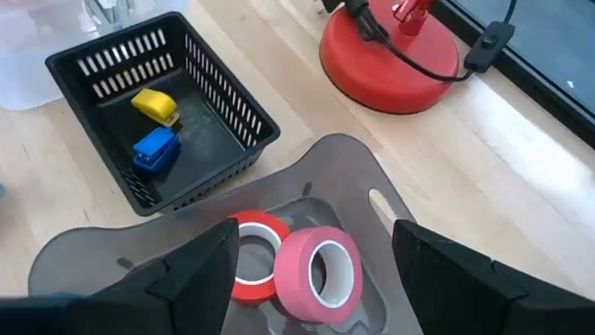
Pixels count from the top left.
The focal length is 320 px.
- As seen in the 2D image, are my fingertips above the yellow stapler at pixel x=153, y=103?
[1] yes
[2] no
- [2]
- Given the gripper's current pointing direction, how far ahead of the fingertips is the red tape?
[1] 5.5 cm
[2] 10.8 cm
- [2]
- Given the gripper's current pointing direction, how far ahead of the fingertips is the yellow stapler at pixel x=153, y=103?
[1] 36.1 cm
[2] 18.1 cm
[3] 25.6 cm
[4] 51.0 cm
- [2]
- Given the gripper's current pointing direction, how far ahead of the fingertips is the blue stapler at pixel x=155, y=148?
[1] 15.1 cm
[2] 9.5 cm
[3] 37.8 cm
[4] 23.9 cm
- [1]
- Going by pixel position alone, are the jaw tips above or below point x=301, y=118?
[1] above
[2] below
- [2]
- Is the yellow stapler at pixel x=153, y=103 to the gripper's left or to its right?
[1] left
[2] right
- [1]
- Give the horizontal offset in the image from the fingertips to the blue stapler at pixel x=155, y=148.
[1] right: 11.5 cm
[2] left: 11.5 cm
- [2]
